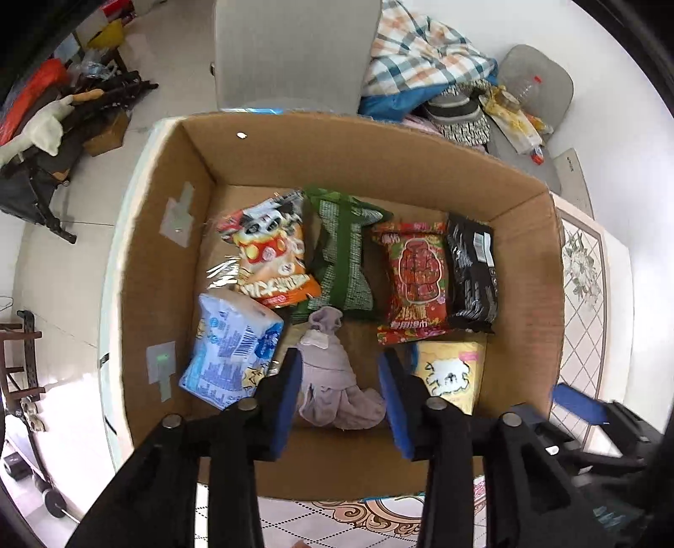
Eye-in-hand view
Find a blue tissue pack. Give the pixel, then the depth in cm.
(230,346), 17.4 cm
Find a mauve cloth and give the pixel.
(333,384)
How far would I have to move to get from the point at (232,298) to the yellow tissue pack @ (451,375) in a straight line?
18.8 cm
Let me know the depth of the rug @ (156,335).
not in view
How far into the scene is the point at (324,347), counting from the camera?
19.7 cm
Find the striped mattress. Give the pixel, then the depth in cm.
striped mattress not visible
